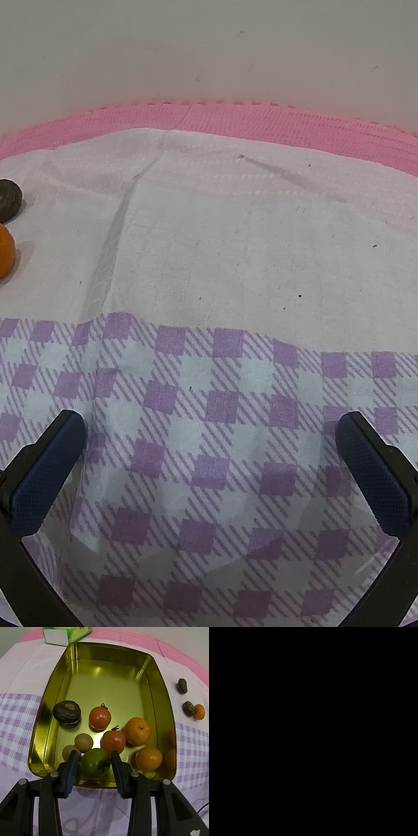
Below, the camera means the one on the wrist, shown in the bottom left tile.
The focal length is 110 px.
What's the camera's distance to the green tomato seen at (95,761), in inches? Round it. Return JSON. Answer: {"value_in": 4}
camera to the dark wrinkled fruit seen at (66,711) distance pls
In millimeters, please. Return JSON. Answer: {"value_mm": 140}
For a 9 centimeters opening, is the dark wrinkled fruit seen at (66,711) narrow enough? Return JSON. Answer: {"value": true}
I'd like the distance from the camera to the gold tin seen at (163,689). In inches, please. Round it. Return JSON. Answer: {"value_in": 6}
